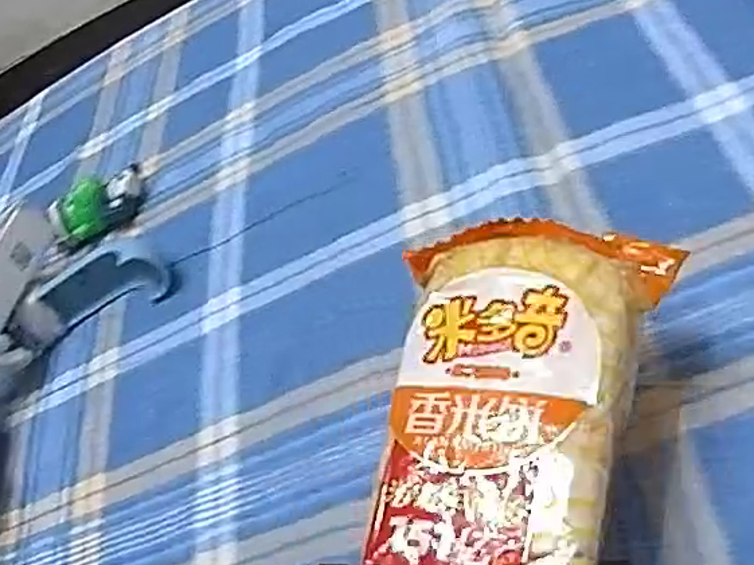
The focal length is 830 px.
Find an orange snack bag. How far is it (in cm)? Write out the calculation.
Location: (522, 345)
Endpoints: (377, 489), (601, 529)
Size in the image = sqrt((601 - 377)^2 + (529 - 489)^2) = 228 px
Physical size ≈ 3.5 cm
Depth = focal length * physical size / size in the image = 830 * 3.5 / 228 = 12.7 cm
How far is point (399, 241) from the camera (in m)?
0.221
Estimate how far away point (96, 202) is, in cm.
28.3
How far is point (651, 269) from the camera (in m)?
0.141
